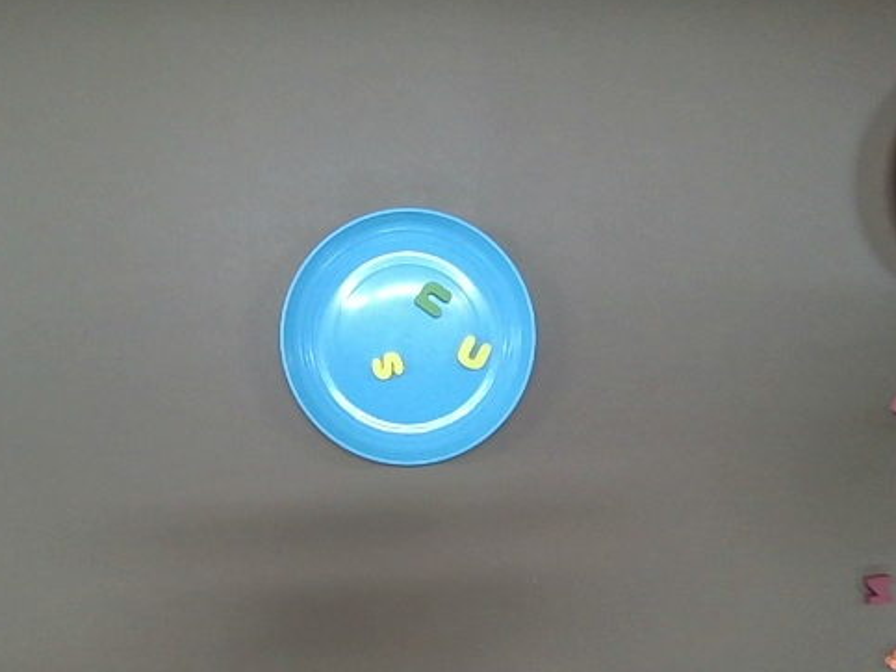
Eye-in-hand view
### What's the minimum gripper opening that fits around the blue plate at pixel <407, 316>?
I'd estimate 20cm.

